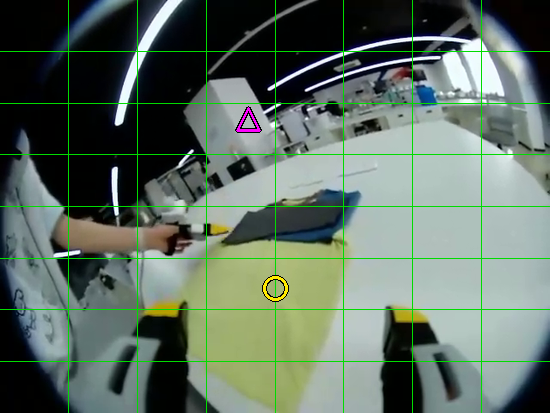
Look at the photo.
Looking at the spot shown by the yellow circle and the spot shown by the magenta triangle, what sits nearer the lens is the spot shown by the yellow circle.
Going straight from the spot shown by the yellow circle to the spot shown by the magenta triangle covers 3.21 meters.
